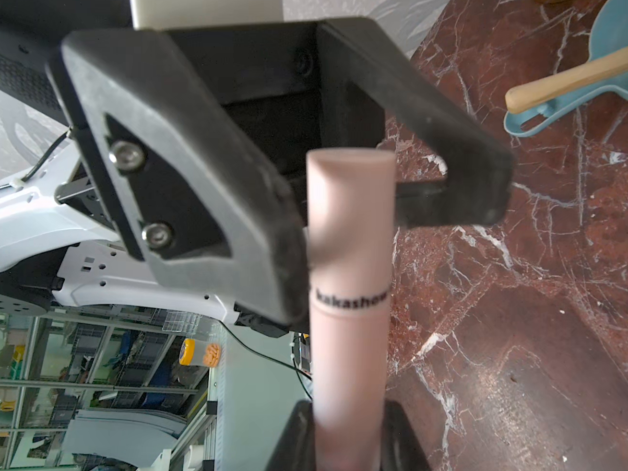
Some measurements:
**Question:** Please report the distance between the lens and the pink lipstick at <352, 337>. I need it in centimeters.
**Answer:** 7.0 cm

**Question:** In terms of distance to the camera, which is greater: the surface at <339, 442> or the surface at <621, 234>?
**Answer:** the surface at <621, 234>

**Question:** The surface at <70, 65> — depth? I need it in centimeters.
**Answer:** 8.3 cm

